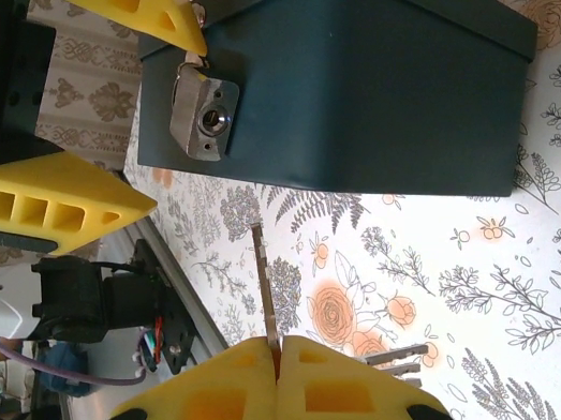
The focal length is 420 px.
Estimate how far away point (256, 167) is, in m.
0.14
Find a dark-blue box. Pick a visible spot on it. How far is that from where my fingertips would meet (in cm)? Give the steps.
Where the fingertips would meet: at (275, 358), depth ≈ 9.3 cm
Dark-blue box: at (353, 71), depth ≈ 12.1 cm
Ahead = object depth − fingertip depth = 12.1 − 9.3 = 2.8 cm
Right of the fingertips ≈ 2.3 cm
Down from the fingertips ≈ -7.3 cm
Distance = √(ahead² + right² + down²) = √(2.8² + 2.3² + (-7.3)²) = 8.1 cm
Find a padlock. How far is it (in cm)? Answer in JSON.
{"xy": [205, 120], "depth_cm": 14.9}
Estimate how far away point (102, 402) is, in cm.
71.6
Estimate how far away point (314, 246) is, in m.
0.30
